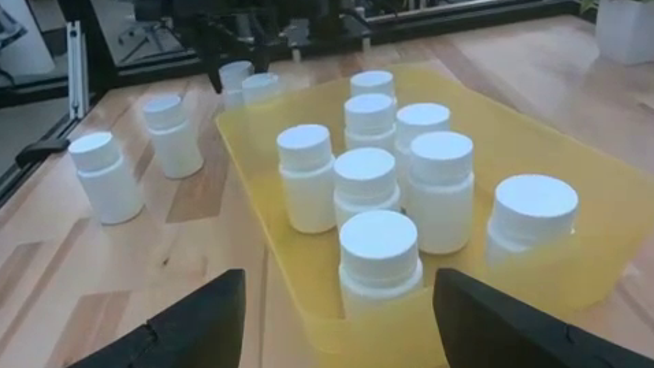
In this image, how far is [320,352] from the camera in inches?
7.31

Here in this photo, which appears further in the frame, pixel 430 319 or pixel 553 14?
pixel 553 14

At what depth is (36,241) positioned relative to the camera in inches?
14.26

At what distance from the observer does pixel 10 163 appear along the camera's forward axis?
52.2 centimetres

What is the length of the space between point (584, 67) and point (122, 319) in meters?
0.539

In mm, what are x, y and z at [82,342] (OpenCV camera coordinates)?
(-152, 99, 261)

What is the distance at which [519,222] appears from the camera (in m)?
0.208

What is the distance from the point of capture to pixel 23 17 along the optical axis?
371.1cm

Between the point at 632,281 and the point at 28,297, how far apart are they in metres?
0.393

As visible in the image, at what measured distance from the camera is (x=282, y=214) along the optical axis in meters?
0.349

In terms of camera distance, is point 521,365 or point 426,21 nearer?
point 521,365

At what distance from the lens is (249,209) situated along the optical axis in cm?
36.3

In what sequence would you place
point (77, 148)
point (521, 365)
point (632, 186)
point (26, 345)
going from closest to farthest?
point (521, 365), point (632, 186), point (26, 345), point (77, 148)

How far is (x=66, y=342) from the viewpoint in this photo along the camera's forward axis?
10.32 inches

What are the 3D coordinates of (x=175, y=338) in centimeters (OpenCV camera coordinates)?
(-2.3, 2.4, 6.6)

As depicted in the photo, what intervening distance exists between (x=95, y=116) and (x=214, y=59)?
0.894 feet

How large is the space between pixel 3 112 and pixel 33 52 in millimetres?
3702

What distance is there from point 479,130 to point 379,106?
80 mm

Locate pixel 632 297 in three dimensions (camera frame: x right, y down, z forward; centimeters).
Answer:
(16.8, 6.3, 24.9)

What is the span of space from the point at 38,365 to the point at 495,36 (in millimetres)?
675

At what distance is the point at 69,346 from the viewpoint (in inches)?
10.23

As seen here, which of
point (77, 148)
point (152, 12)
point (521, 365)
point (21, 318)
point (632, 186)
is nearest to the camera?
point (521, 365)

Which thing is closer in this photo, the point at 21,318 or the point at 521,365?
the point at 521,365
